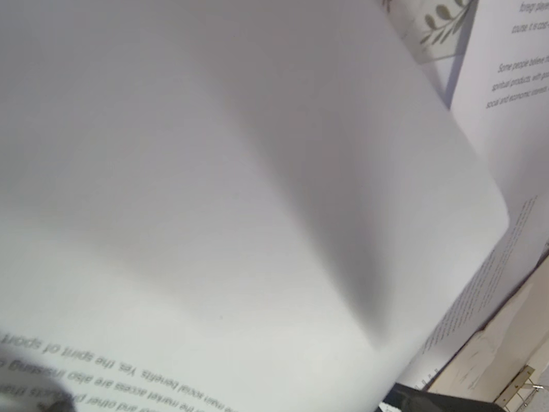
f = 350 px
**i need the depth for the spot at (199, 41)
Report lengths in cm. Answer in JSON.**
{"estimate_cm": 6.9}

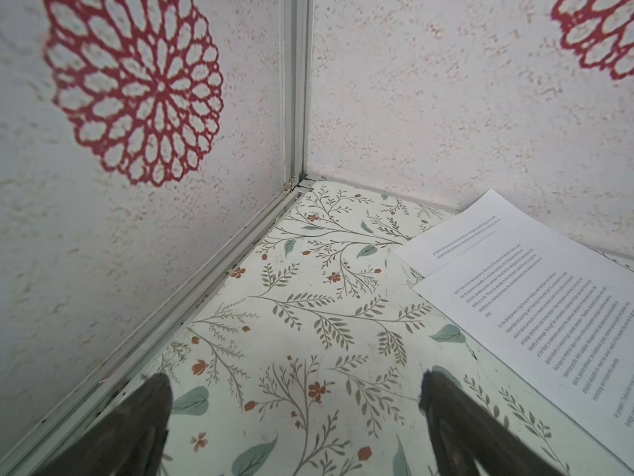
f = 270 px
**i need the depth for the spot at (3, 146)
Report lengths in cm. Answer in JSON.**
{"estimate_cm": 15.7}

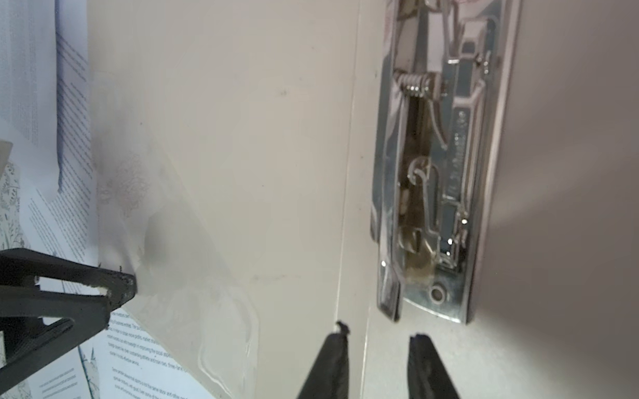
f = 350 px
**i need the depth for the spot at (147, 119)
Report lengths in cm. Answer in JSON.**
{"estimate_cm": 22.8}

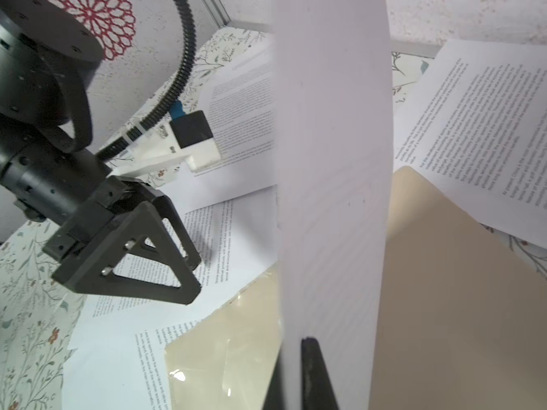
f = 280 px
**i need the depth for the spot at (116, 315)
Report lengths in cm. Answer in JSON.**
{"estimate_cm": 36.5}

